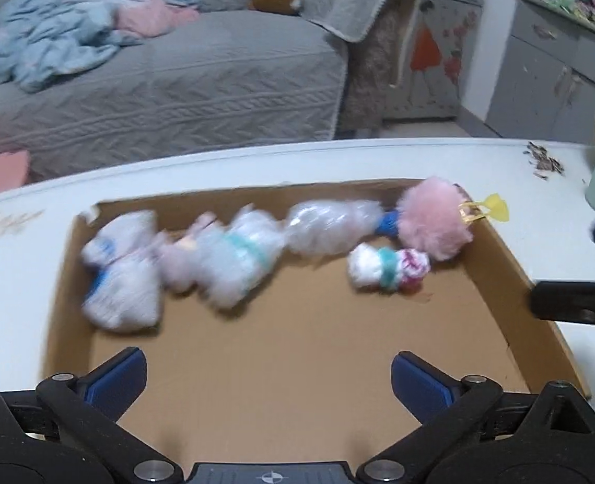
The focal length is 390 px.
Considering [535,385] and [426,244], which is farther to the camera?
[426,244]

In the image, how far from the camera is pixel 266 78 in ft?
3.398

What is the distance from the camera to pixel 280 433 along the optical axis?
215mm

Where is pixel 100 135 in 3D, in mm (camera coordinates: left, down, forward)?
(540, -305, 963)

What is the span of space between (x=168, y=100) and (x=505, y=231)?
90.9 centimetres

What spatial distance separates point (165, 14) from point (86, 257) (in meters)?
1.196

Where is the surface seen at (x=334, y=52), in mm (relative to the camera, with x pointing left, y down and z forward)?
(-115, -562, 1061)

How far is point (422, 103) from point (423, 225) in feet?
4.776

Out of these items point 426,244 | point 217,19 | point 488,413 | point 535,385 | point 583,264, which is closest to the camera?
point 488,413

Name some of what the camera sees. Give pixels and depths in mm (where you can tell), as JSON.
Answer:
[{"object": "pink pompom", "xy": [435, 225], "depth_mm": 301}, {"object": "teal band", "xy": [250, 249]}, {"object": "small sock roll", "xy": [388, 267], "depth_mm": 286}, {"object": "clear bubble-wrap roll", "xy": [330, 233]}, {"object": "shallow cardboard tray", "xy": [508, 267], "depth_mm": 270}]

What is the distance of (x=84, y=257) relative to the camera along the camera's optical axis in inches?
10.02

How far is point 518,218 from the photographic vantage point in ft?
1.315

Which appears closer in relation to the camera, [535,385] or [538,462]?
[538,462]

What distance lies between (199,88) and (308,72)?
1.037 feet

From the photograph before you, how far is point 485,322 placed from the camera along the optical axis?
0.285 m

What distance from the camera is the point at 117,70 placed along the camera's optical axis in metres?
0.906

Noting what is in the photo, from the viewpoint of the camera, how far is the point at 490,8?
1278 millimetres

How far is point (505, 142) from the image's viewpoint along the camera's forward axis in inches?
21.20
